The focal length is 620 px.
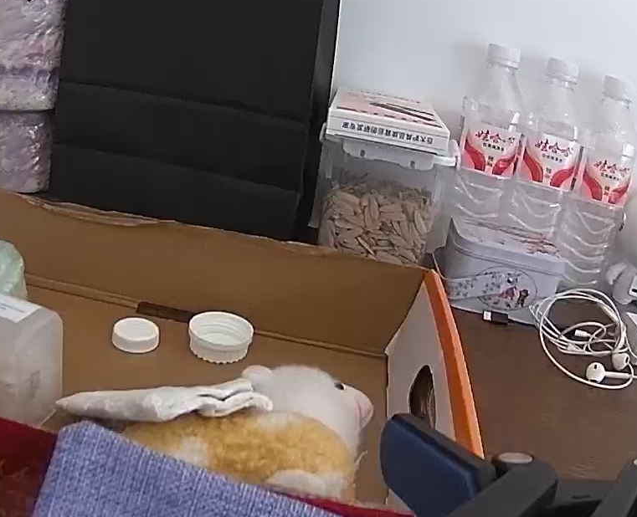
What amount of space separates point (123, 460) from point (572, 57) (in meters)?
0.578

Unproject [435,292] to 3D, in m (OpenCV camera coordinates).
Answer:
(0.072, 0.020, 0.374)

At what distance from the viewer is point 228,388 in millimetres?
246

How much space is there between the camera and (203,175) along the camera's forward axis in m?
0.565

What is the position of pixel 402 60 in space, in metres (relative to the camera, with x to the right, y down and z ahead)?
(0.091, -0.199, 0.611)

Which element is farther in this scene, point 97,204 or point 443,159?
point 97,204

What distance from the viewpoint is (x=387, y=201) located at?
0.542m

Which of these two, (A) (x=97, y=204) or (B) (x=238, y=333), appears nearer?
(B) (x=238, y=333)

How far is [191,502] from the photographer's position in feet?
0.611

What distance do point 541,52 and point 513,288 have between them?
244mm

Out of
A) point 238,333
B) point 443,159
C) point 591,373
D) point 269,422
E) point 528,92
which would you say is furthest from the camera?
point 528,92

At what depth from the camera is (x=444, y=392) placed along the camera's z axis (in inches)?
11.55

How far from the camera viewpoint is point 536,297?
532 mm

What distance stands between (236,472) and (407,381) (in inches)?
6.33

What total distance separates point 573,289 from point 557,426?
0.802 ft

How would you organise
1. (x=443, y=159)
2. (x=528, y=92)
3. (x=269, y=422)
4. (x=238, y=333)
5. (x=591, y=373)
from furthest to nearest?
1. (x=528, y=92)
2. (x=443, y=159)
3. (x=591, y=373)
4. (x=238, y=333)
5. (x=269, y=422)

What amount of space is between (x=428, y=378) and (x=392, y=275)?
0.095 meters

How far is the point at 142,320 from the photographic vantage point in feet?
1.296

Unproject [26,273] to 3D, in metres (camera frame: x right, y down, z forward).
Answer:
(-0.215, 0.011, 0.426)

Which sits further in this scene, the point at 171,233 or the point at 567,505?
the point at 171,233

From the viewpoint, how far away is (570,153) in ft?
1.859

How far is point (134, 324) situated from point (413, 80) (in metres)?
0.387

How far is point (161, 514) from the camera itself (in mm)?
185
